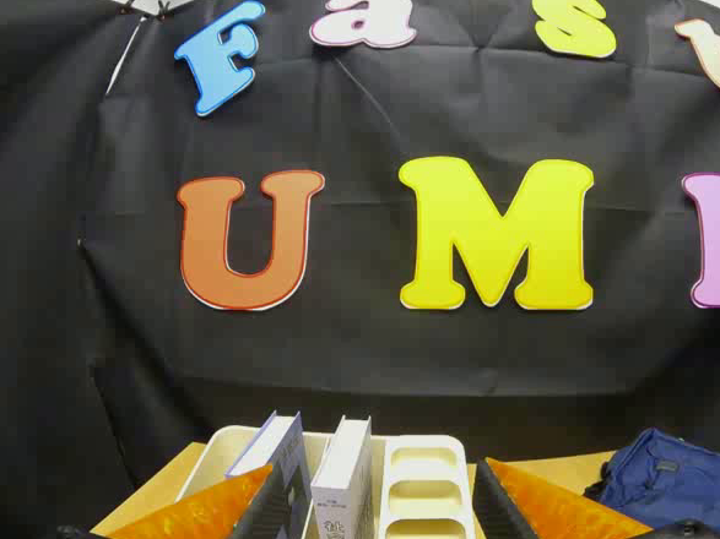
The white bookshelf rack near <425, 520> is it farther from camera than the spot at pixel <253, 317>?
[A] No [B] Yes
[A]
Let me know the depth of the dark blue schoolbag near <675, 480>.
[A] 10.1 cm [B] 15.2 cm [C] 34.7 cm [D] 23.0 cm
[C]
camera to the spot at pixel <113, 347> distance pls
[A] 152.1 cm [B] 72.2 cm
[B]
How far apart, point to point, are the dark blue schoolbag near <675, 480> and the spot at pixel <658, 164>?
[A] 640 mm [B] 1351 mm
[A]
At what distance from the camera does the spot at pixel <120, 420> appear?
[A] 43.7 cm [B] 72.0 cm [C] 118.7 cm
[B]
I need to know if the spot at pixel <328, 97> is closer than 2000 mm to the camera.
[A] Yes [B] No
[A]
